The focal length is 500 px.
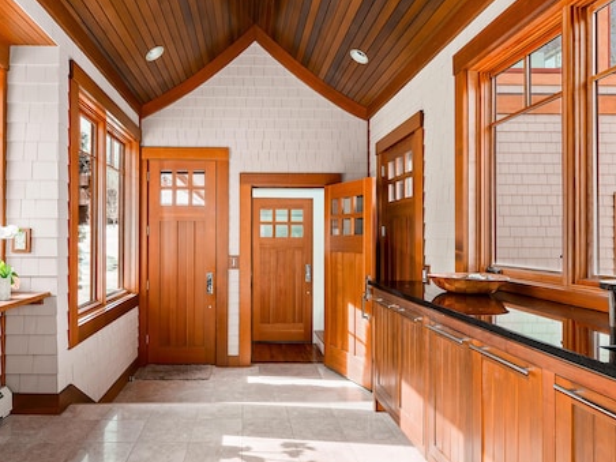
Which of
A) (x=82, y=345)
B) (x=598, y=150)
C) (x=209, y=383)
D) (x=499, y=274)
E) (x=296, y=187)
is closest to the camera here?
(x=598, y=150)

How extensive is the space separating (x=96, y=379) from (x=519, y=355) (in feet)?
11.4

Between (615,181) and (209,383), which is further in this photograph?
(209,383)

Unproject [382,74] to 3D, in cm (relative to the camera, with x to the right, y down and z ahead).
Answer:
(70, -150, 494)

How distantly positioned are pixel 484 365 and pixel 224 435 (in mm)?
1804

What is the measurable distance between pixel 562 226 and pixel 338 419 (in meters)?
1.94

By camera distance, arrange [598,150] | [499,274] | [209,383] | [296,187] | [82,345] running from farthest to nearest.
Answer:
[296,187] → [209,383] → [82,345] → [499,274] → [598,150]

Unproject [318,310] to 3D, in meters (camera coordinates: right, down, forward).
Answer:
(0.14, 1.15, 7.25)

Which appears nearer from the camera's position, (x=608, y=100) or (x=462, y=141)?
(x=608, y=100)

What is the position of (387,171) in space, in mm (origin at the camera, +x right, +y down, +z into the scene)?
(827, -625, 5373)

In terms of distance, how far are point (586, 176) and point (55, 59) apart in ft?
10.8

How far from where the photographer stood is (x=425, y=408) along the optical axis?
267 centimetres

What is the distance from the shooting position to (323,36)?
4.86 metres

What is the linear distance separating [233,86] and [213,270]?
6.95 ft

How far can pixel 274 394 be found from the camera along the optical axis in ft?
14.9

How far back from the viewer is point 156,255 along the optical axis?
5.58 meters

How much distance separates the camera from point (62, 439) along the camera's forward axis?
9.51 feet

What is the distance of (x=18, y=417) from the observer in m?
3.20

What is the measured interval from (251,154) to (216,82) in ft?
3.01

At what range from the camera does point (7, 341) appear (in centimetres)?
325

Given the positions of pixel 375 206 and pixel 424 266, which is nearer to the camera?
pixel 424 266

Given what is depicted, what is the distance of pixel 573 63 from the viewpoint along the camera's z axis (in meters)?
2.49

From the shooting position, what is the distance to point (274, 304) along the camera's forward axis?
7.07 meters
